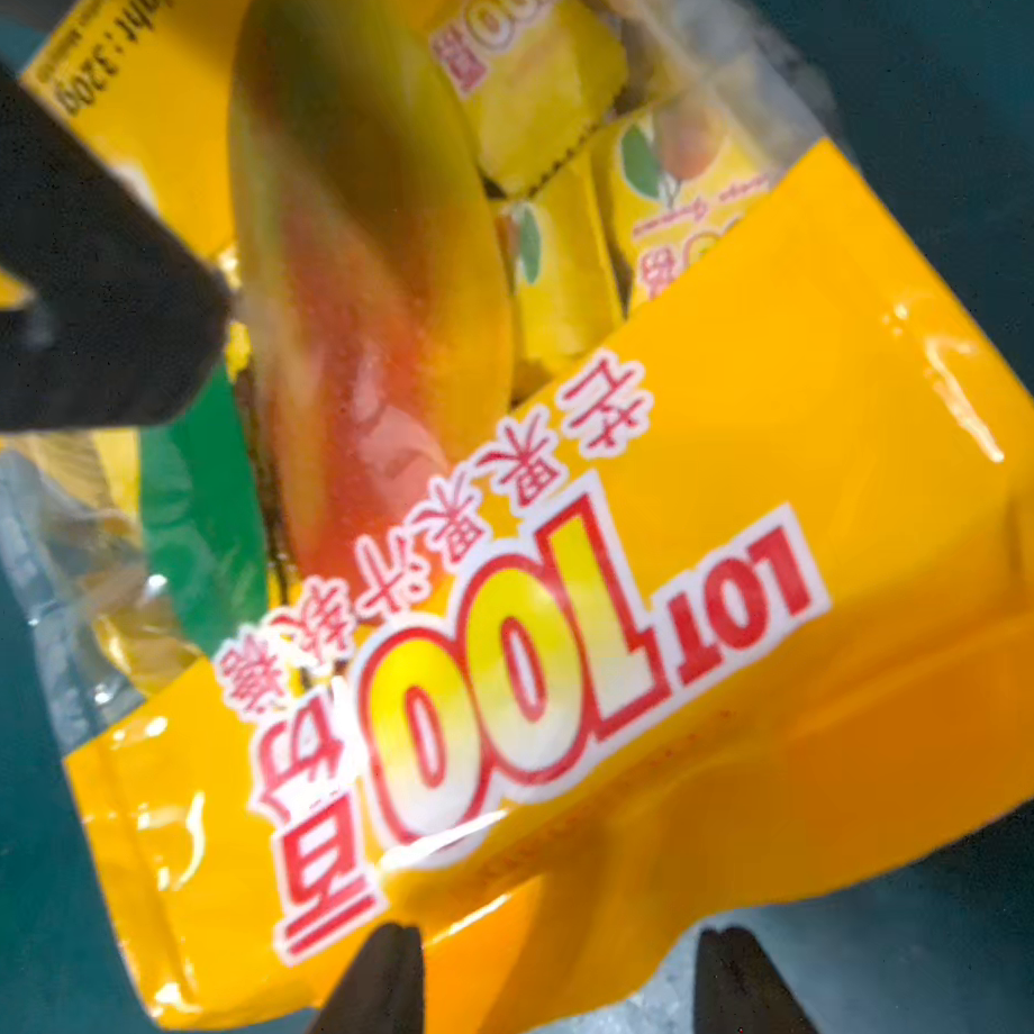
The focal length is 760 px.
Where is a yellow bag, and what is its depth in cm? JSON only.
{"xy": [649, 645], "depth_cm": 8.8}
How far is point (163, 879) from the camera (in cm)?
10.9
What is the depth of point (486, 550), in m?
0.095
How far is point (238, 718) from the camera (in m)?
0.108
